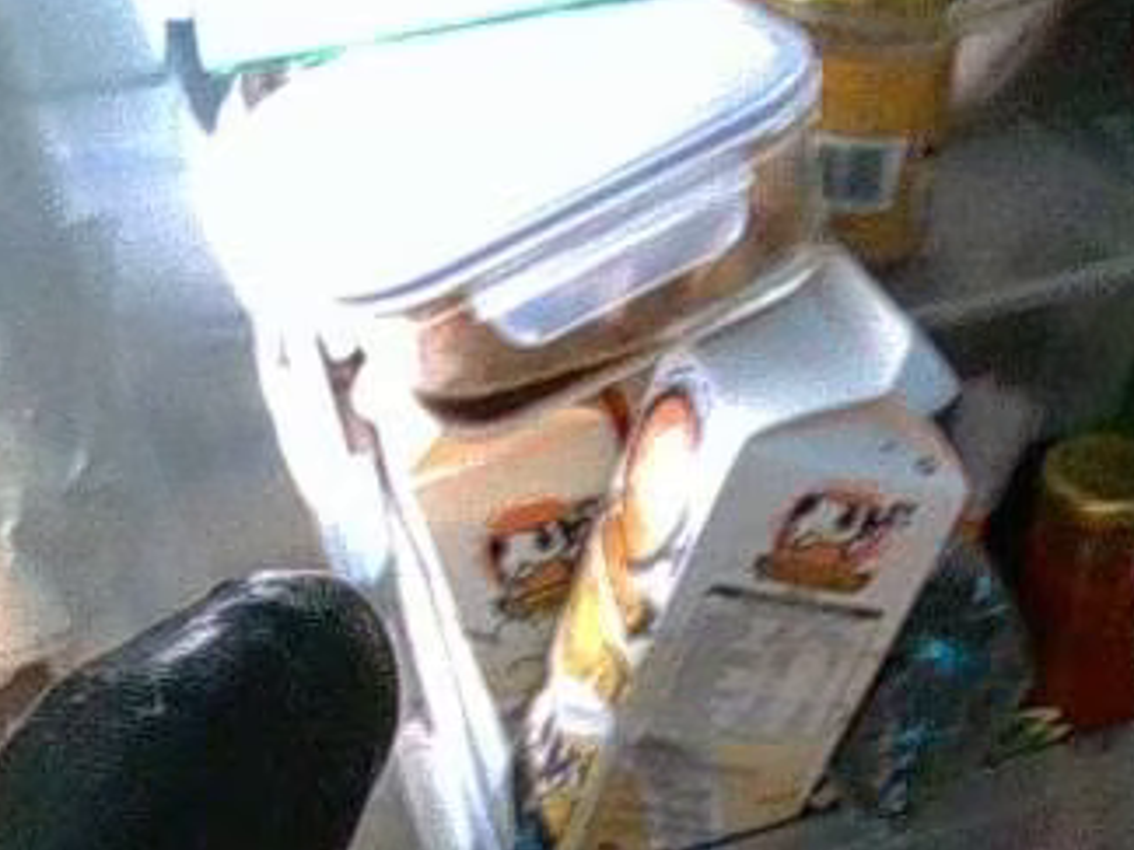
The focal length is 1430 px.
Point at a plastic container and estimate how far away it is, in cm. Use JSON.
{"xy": [512, 208], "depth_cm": 32.4}
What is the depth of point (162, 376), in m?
0.178
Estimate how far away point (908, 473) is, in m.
0.359
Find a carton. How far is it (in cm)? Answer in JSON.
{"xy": [785, 498], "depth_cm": 35.4}
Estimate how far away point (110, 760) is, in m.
0.071
